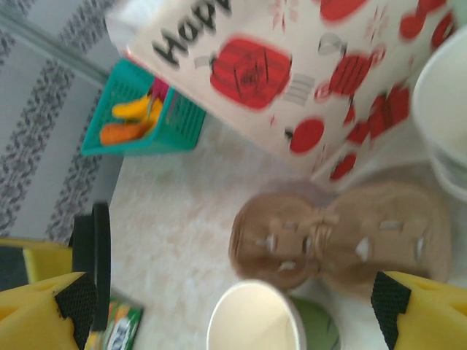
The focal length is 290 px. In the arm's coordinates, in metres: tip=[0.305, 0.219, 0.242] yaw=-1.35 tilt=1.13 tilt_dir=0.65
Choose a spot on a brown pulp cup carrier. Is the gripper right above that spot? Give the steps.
Brown pulp cup carrier: at (388, 226)
Going straight down, the gripper lands at: (412, 318)
Offset right in the picture ≈ 0.002 m
Offset up in the picture ≈ 0.079 m
Picture right, in the arm's axes = (cos(yaw), sin(yaw)) = (cos(-1.35), sin(-1.35)) = (0.219, -0.976)
Picture up, in the arm's axes = (-sin(yaw), cos(yaw)) = (0.976, 0.219)
Move = offset right · picture right + offset up · picture up = 0.002 · (0.219, -0.976) + 0.079 · (0.976, 0.219) = (0.078, 0.015) m
Target = tip + move = (0.305, 0.219) + (0.078, 0.015) = (0.383, 0.234) m
Distance to move = √(0.078² + 0.015²) = 0.079 m
Lined up (within 0.02 m)? 0.079 ≥ 0.02, so no
